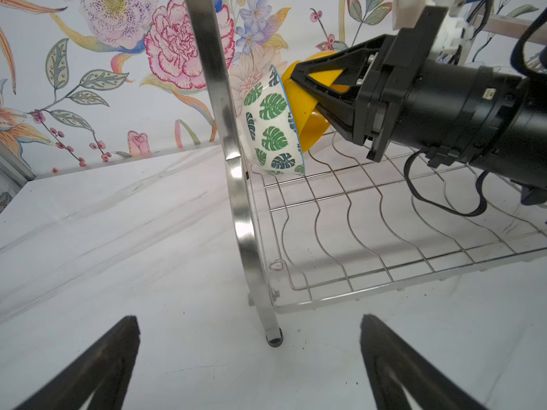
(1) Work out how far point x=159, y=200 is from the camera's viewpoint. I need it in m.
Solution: Somewhere near 0.36 m.
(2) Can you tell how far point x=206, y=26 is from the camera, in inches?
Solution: That's 4 in.
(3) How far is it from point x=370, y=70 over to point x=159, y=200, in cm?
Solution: Close to 33 cm.
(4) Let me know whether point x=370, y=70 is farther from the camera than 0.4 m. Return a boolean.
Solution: False
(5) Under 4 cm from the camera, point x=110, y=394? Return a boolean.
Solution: False
